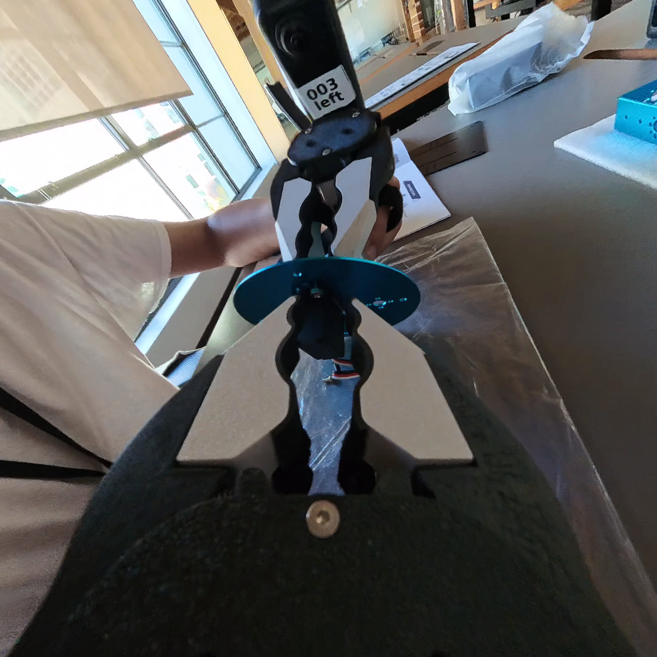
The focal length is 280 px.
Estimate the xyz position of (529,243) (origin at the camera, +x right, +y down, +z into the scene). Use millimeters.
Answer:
(158, -67, 216)

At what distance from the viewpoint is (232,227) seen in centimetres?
42.8

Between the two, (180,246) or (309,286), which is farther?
(180,246)

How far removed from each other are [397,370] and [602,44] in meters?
0.655

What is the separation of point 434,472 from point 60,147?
2795 mm

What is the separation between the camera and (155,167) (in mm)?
2565

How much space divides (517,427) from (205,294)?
8.059 feet

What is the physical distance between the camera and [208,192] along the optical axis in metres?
3.224

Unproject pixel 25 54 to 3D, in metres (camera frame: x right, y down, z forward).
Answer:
(-1.795, -1.623, 1.635)

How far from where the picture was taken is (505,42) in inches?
16.60

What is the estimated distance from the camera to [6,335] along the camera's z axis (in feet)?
0.891

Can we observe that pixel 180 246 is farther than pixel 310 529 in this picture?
Yes

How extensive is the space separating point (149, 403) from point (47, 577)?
6.90 inches

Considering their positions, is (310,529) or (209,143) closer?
(310,529)

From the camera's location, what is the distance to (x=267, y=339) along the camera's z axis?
10.2 centimetres

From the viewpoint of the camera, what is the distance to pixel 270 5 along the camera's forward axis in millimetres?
154

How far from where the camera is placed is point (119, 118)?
7.573ft

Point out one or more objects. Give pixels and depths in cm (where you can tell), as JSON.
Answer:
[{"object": "clear plastic sheet", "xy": [462, 320]}, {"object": "booklet", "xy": [419, 199], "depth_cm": 35.0}]
